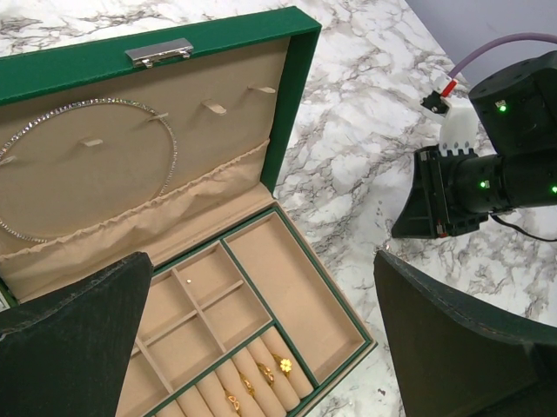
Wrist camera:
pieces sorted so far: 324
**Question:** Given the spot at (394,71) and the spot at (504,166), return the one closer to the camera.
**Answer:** The spot at (504,166).

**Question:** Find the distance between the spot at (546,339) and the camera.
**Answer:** Approx. 2.4 inches.

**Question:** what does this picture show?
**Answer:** it shows an open green jewelry box holding a necklace and rings on a marble-look surface, with black robot grippers around it.

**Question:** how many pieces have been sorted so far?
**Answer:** 324 pieces

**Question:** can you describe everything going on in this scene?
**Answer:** an open green jewelry box with a beige lining sits on a marbled surface, with a sparkly necklace hanging inside the lid and some gold-coloured rings in the padded slots. two dark gripper fingers poke in from the bottom of the view. on the right there's another black robotic gripper with green lights, near a purple cable.

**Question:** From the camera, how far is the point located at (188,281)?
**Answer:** Approx. 12.6 inches.

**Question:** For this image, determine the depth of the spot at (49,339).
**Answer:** Approx. 3.2 inches.

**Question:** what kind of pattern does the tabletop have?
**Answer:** it has a white marble look with grey veins running through it.

